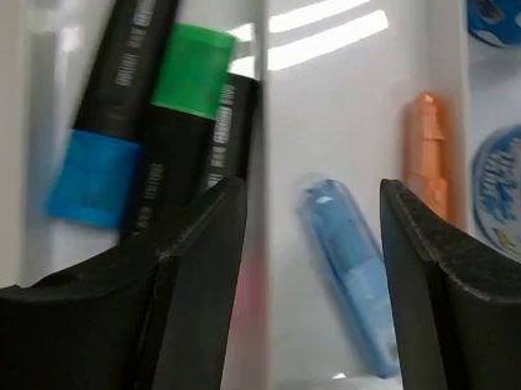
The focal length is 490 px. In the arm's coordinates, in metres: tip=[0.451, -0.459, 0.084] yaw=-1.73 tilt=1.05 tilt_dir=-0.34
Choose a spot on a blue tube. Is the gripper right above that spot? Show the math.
Blue tube: at (346, 271)
Going straight down, the gripper lands at: (277, 191)
Error right in the picture ≈ 0.026 m
Error up in the picture ≈ -0.032 m
Picture right, in the arm's axes = (cos(yaw), sin(yaw)) = (cos(-1.73), sin(-1.73)) = (-0.159, -0.987)
Picture up, in the arm's axes = (-sin(yaw), cos(yaw)) = (0.987, -0.159)
Move = error right · picture right + error up · picture up = 0.026 · (-0.159, -0.987) + (-0.032) · (0.987, -0.159) = (-0.036, -0.021) m
Goal = tip + move = (0.451, -0.459) + (-0.036, -0.021) = (0.415, -0.480) m
Distance to move = √((-0.036)² + (-0.021)²) = 0.042 m
Lined up (within 0.02 m)? 0.042 ≥ 0.02, so no
